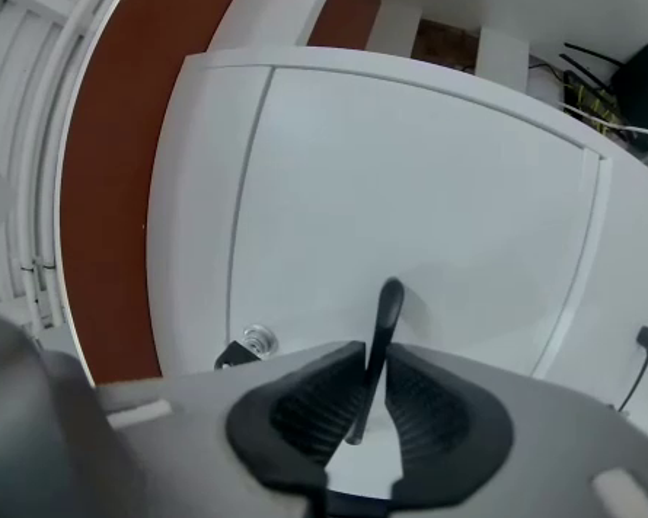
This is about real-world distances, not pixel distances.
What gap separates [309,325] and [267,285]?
0.029m

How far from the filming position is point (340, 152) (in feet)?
0.298

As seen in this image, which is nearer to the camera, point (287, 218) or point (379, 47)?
point (287, 218)

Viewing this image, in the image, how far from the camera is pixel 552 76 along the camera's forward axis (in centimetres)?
30.6

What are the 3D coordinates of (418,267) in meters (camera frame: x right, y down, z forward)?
(0.041, 0.004, 0.091)

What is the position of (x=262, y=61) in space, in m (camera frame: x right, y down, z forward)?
(-0.039, -0.103, 0.093)

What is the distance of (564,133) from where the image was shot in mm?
54

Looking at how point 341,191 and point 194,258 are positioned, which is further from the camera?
point 194,258

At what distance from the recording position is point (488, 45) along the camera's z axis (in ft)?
1.011

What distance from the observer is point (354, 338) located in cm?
10.8

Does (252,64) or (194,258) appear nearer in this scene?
(252,64)

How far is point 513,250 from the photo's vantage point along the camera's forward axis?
0.076m

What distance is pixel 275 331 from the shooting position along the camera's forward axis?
0.121 meters

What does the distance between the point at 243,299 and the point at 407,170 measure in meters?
0.107

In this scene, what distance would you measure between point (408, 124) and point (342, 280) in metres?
0.077

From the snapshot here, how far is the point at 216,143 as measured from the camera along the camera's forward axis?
110 millimetres

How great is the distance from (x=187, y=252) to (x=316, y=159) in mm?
96

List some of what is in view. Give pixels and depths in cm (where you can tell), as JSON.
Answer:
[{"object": "round lock", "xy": [257, 339], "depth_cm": 12.4}, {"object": "slim black bar handle", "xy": [389, 301]}]
